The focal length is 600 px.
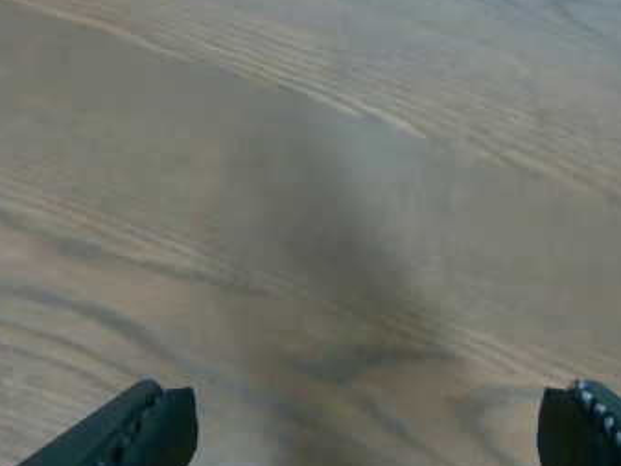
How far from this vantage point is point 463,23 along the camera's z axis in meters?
0.59

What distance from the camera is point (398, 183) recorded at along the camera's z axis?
48.4 centimetres

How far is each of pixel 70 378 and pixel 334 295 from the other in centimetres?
17.6

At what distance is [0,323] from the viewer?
0.40 metres

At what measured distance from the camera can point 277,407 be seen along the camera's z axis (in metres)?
0.39

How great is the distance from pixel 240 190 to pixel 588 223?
28.8 cm

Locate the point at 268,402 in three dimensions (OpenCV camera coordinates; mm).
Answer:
(-26, 108, 391)

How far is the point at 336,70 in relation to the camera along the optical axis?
0.54m

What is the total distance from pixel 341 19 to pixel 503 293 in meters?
0.31

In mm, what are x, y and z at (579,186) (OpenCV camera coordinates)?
(235, -40, 500)

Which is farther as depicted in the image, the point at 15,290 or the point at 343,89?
the point at 343,89

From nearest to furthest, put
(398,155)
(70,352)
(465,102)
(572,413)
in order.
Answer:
(572,413) → (70,352) → (398,155) → (465,102)

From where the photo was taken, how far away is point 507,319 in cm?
43.2

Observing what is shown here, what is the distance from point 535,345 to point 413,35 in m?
0.32

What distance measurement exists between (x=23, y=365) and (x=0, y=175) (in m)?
0.15

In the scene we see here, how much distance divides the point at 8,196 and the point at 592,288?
1.447 feet

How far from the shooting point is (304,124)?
50.6 cm

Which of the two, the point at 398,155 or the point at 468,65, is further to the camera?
the point at 468,65

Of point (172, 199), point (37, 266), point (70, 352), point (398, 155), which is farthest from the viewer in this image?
point (398, 155)

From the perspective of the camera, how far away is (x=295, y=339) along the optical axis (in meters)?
0.41

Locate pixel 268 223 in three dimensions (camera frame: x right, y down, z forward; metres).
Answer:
(-0.030, -0.007, 0.456)

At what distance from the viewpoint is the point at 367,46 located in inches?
22.06

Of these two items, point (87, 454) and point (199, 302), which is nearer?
point (87, 454)
